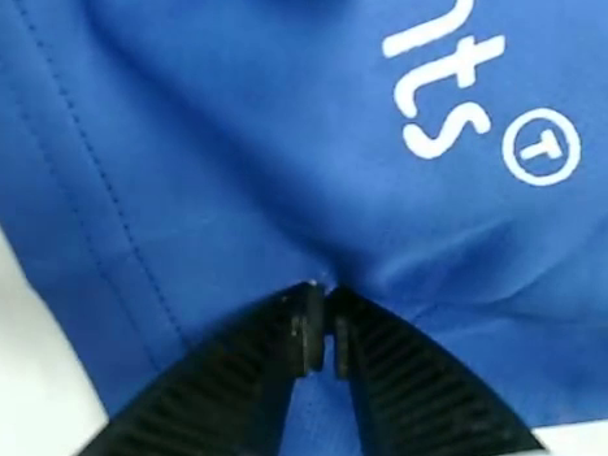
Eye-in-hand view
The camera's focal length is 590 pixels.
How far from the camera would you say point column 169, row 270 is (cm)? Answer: 12 centimetres
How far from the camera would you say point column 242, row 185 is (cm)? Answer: 12 centimetres
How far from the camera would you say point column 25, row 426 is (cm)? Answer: 14 centimetres
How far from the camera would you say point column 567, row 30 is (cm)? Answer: 12 centimetres
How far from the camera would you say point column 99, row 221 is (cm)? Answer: 12 centimetres
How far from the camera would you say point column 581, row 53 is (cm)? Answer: 12 centimetres
